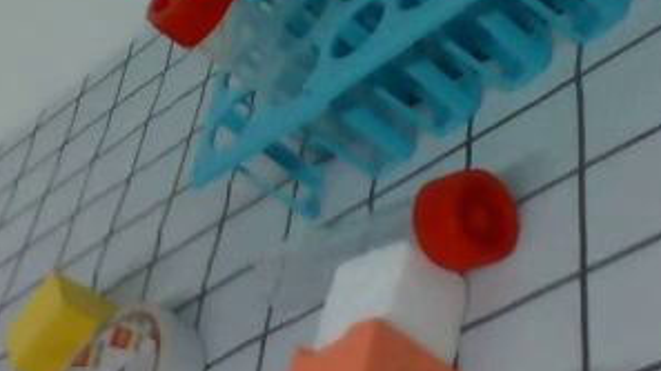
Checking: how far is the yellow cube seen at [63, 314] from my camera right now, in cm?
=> approximately 54.8 centimeters
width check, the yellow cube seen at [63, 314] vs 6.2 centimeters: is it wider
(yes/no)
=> no
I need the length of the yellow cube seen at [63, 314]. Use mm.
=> approximately 41 millimeters
